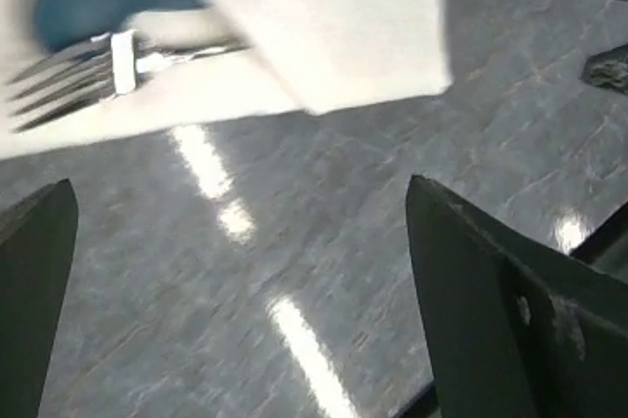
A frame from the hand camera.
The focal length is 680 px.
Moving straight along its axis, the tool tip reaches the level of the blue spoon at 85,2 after 4.6 inches.
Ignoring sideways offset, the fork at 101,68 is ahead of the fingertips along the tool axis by 4.1 inches.
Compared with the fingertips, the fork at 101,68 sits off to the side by 2.2 inches left.
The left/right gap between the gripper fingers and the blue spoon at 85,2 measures 2.4 inches left.
